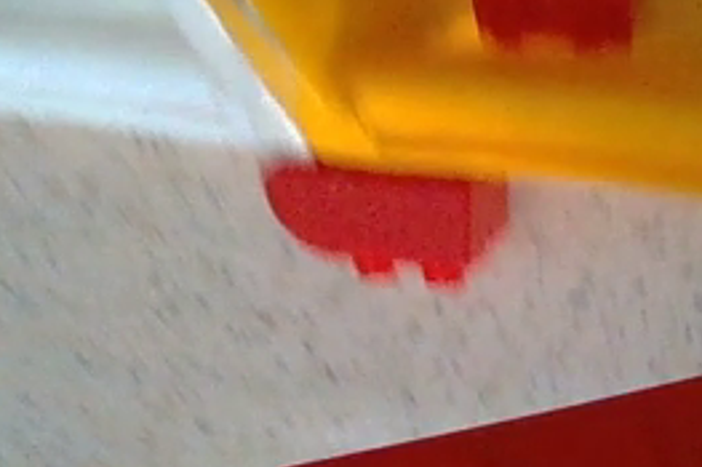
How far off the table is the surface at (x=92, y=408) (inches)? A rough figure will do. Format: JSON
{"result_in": 0}
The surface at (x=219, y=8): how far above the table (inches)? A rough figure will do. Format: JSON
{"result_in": 3}
